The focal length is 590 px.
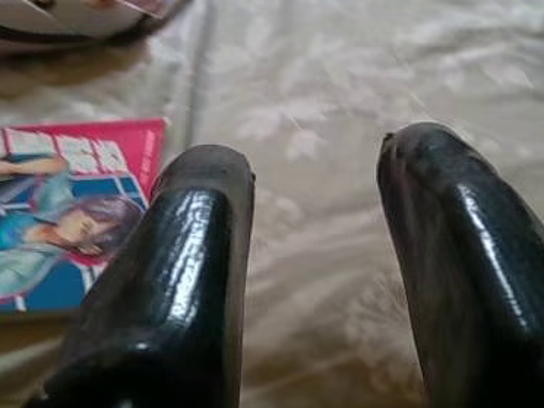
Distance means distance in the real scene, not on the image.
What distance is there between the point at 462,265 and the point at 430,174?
1.6 centimetres

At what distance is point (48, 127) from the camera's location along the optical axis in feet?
1.333

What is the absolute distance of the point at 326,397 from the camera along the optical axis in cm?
31.3

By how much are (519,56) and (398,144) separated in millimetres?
411

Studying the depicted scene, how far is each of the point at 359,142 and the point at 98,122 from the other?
0.182m

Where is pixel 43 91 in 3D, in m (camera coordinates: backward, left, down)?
(-0.449, 0.168, -0.083)

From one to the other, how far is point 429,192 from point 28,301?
0.288 metres

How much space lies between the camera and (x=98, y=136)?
0.399 meters

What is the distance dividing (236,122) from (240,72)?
0.055 meters

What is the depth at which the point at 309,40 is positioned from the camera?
48.0cm

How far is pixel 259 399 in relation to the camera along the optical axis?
12.28 inches

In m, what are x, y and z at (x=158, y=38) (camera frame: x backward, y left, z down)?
(-0.481, 0.090, -0.133)

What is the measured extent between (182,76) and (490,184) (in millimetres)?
403

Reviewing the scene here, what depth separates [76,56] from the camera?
0.471 meters

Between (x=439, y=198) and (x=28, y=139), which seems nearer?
(x=439, y=198)

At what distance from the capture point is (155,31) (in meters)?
0.486

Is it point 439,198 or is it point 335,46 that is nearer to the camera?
point 439,198

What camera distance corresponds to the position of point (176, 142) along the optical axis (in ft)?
1.318

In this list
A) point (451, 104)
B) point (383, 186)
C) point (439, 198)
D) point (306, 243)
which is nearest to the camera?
point (439, 198)

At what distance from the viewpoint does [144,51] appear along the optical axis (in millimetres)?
470

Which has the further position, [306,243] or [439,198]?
[306,243]

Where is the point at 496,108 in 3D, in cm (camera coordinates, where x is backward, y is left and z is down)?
(-41.4, -16.2, -6.9)

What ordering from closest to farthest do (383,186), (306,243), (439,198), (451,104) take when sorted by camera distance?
(439,198) → (383,186) → (306,243) → (451,104)
